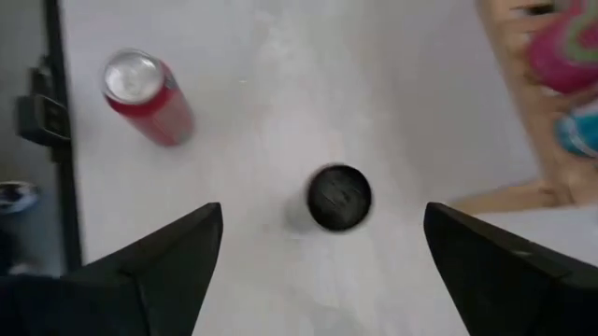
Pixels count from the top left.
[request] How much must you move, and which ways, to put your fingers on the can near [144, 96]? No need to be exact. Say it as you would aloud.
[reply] left: one hundred fifty millimetres, up: nineteen millimetres, forward: one hundred eighty-four millimetres
